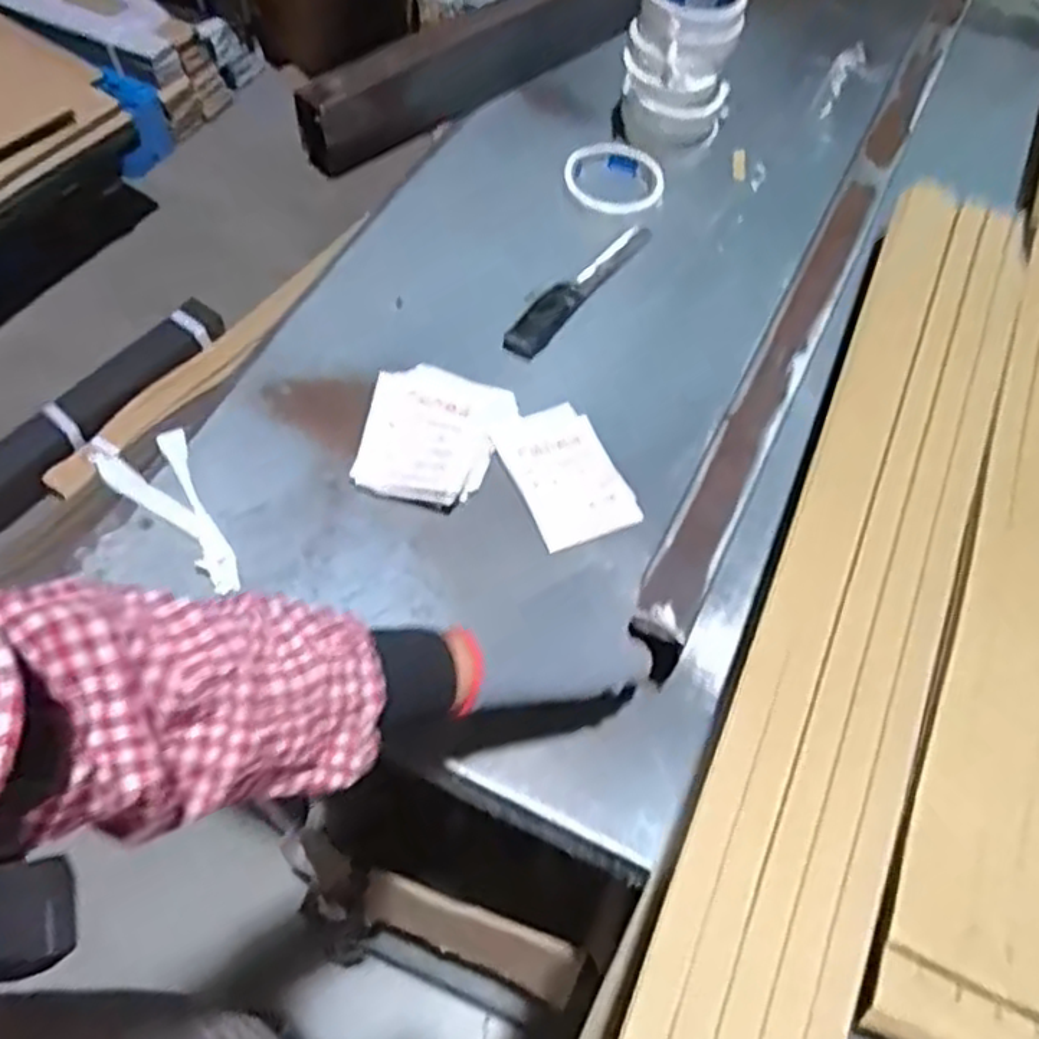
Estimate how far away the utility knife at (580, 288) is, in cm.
77.9
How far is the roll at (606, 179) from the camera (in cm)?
86.5
